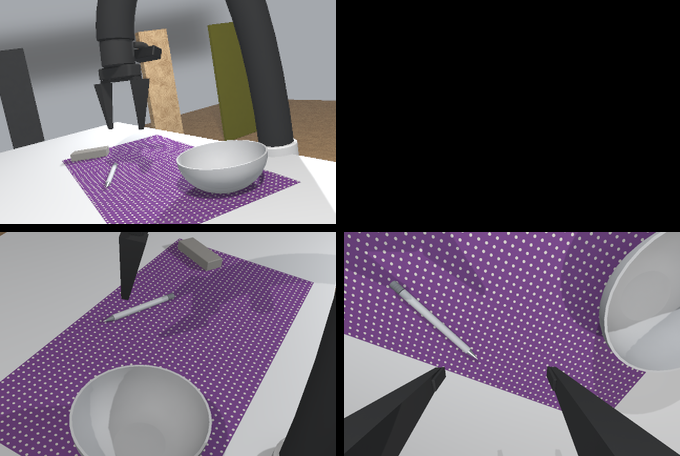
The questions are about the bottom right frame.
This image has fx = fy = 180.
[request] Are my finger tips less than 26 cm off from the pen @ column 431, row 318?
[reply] yep
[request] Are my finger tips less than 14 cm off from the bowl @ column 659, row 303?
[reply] nope
